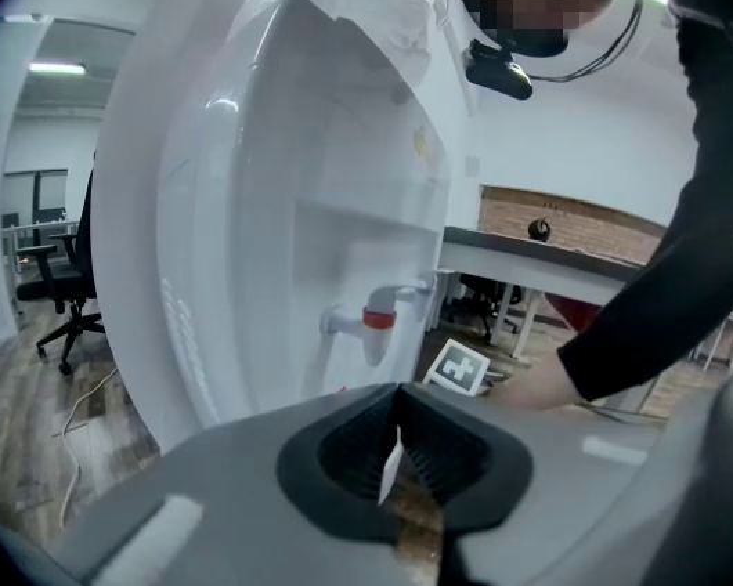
Measured from the camera, the closer of pixel (461,129) and pixel (310,109) is pixel (310,109).
Pixel (559,155) has a depth from the camera of 1270 millimetres.
The estimated depth of pixel (520,210) from the camera is 1753 millimetres.
